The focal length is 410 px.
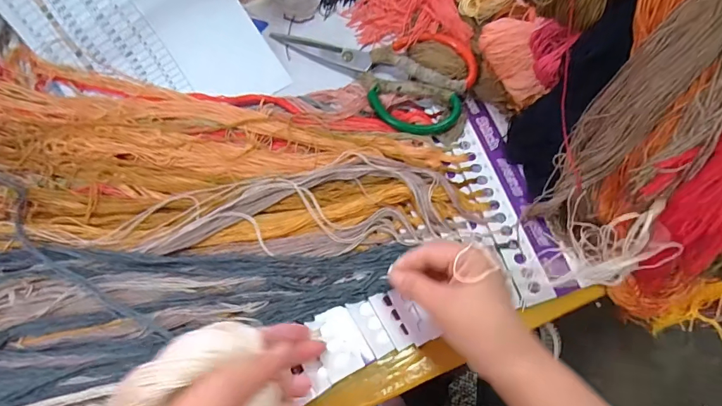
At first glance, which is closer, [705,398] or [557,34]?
[557,34]

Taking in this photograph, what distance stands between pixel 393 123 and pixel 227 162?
0.539ft

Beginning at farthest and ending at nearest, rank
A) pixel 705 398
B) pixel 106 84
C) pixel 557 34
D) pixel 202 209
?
pixel 705 398
pixel 106 84
pixel 202 209
pixel 557 34

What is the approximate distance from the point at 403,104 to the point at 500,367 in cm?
26.4

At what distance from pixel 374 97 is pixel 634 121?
0.737 feet

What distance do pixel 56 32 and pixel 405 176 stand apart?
38.9cm

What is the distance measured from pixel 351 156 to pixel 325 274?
113 mm

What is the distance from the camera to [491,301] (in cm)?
25.4

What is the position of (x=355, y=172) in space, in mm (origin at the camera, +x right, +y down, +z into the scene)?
(-5, -28, 380)

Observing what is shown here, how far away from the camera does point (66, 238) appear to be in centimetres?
35.1

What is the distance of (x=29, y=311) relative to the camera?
33.6 cm

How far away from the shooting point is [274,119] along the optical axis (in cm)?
40.2

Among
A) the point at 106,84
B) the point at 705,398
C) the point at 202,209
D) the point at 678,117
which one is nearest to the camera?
the point at 678,117

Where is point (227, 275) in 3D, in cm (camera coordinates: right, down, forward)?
(-11.1, 6.0, 34.2)

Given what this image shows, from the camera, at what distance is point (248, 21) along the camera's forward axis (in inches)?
17.17

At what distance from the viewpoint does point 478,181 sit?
1.284 ft

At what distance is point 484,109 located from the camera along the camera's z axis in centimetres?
42.0

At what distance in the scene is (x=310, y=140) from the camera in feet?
1.282

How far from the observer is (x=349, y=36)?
1.514 feet

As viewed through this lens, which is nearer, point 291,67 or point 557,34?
point 557,34

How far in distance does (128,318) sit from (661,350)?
96.6cm

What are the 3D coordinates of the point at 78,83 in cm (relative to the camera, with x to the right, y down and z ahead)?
(-29.6, -12.5, 43.0)

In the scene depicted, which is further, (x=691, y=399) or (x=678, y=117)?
(x=691, y=399)
